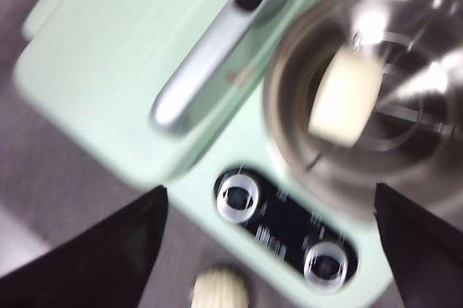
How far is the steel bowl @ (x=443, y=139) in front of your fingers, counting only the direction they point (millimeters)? Ignoring sideways offset, the steel bowl @ (x=443, y=139) is ahead of the fingertips along the gripper's pointing direction by 116 mm.
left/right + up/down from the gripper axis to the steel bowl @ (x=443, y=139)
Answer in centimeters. The in-plane displacement from the gripper axis to the steel bowl @ (x=443, y=139) amounts to 11.2 cm to the right and 3.6 cm down.
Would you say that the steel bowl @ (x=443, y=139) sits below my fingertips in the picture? No.
